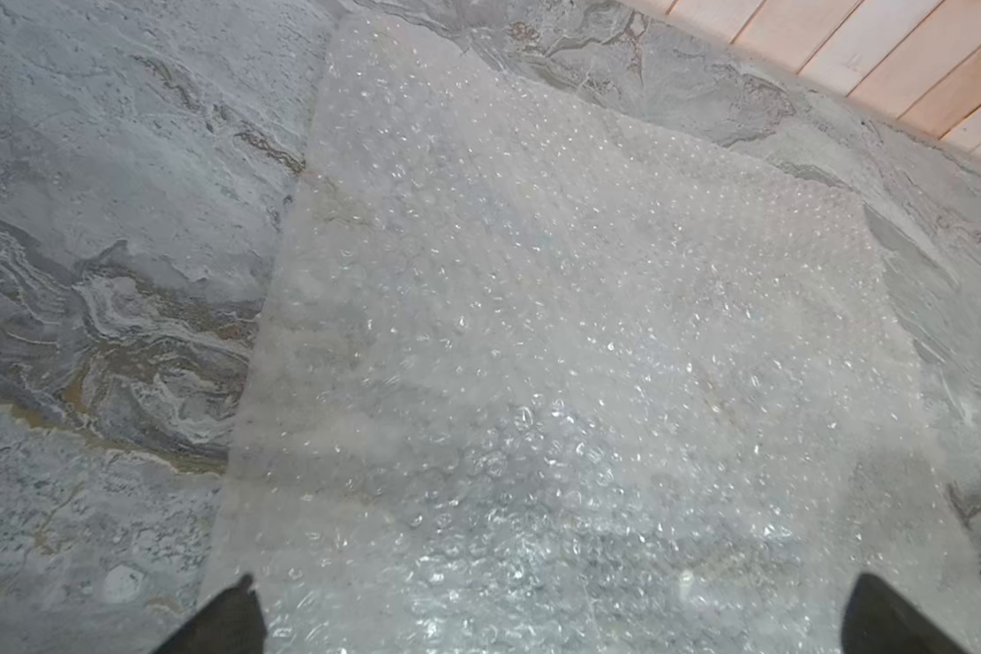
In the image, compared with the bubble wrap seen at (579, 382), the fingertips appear lower.
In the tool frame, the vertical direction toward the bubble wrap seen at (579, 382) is down.
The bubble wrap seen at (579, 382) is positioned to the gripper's right.
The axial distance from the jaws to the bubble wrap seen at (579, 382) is 16.6 cm.
